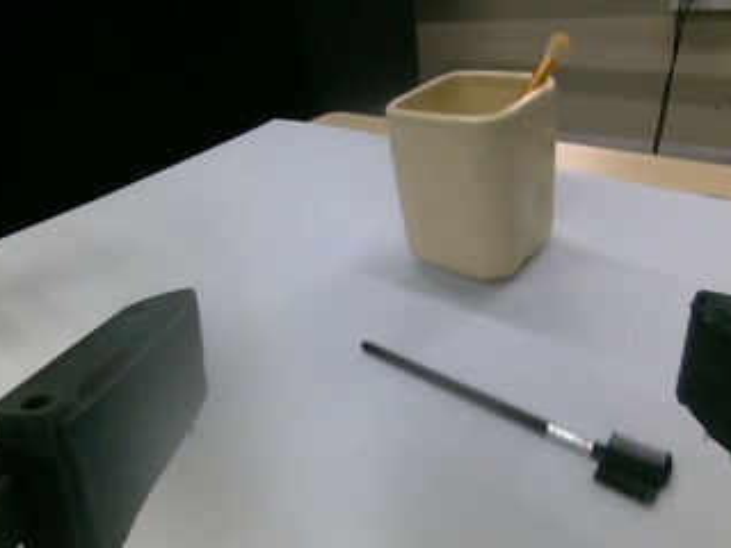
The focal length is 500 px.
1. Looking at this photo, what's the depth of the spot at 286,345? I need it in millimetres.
The spot at 286,345 has a depth from the camera of 305 mm.
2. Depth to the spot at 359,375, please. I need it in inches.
The camera is separated from the spot at 359,375 by 10.7 in.
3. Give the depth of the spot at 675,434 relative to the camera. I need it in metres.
The spot at 675,434 appears at a camera distance of 0.206 m.
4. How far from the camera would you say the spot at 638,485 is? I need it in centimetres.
Measured from the camera, the spot at 638,485 is 18.9 cm away.
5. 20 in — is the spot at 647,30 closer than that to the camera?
no
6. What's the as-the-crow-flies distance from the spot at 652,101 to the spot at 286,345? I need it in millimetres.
Measured in 3D, the distance from the spot at 652,101 to the spot at 286,345 is 1383 mm.
